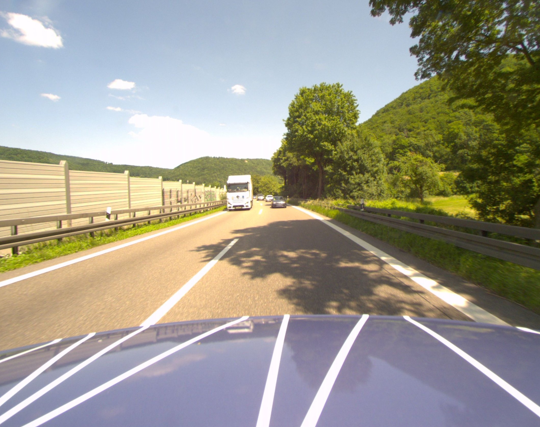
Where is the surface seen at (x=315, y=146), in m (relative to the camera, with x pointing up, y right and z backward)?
(7.99, 5.50, -26.96)

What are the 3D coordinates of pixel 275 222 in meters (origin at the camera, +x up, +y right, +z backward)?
(-0.54, 0.39, -13.83)

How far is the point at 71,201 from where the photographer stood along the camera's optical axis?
414 inches

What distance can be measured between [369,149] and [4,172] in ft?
88.2

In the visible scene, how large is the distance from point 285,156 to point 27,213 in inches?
1798

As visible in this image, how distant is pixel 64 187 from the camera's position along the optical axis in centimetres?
1013

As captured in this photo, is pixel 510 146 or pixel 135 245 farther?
pixel 135 245

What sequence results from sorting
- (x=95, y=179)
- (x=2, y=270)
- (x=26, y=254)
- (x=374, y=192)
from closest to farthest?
(x=2, y=270) < (x=26, y=254) < (x=95, y=179) < (x=374, y=192)

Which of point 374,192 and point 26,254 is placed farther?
point 374,192

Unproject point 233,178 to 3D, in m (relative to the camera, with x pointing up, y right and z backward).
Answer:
(4.06, -4.08, -27.11)

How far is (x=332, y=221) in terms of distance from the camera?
43.3 ft

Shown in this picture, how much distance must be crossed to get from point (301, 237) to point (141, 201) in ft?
38.3

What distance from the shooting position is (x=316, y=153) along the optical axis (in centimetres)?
2911

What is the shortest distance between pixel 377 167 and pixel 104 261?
2594cm

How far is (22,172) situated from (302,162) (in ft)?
119

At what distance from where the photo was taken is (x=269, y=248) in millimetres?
7466

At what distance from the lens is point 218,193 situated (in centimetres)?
3960

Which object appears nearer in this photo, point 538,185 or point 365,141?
point 538,185

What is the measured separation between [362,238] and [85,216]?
10245mm

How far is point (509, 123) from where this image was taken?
8872mm

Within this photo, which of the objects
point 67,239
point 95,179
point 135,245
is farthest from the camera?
point 95,179

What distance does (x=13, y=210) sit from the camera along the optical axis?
27.7 ft

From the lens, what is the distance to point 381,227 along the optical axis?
26.3ft
